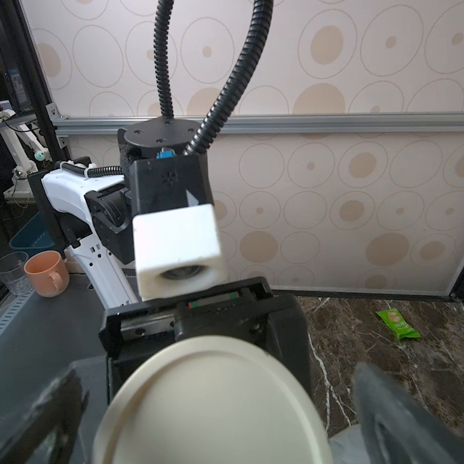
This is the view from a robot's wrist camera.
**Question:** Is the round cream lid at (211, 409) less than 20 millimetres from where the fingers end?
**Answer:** yes

